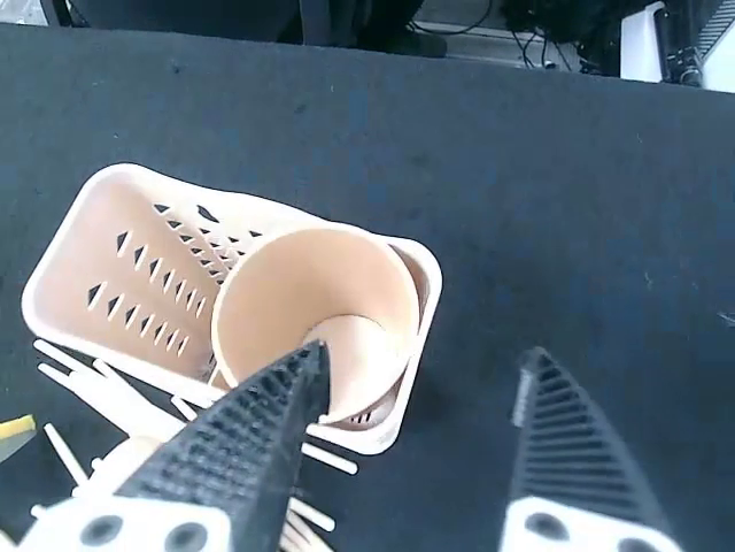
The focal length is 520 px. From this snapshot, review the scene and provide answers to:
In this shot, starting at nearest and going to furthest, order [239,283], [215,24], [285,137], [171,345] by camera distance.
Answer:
1. [239,283]
2. [171,345]
3. [285,137]
4. [215,24]

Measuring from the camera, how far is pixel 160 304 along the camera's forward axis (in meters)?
0.274

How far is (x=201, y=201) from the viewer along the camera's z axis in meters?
0.227

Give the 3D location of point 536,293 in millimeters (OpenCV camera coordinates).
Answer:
(107, 12, 353)

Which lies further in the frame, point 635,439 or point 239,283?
point 635,439

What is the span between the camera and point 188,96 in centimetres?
43.4

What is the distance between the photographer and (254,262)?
0.629ft

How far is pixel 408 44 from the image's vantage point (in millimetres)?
1238

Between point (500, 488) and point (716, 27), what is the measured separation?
1.044 m

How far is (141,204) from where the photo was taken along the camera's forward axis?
0.239 meters

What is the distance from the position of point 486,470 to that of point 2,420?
1.075 ft

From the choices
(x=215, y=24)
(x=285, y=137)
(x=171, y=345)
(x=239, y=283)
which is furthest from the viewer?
(x=215, y=24)

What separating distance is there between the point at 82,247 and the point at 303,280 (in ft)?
0.317

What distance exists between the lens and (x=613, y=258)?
0.357 m

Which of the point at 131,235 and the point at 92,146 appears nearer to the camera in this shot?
the point at 131,235

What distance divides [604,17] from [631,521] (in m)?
1.274

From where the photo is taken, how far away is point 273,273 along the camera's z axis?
0.201 m

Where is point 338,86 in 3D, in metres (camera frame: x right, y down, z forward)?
(-0.034, -0.155, 0.425)

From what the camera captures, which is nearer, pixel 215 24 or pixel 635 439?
pixel 635 439

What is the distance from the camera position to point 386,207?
38.4 cm

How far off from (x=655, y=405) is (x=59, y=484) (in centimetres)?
38.5

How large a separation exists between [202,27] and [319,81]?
0.370 m

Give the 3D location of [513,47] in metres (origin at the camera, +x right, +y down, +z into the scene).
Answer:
(0.327, -0.557, 1.267)
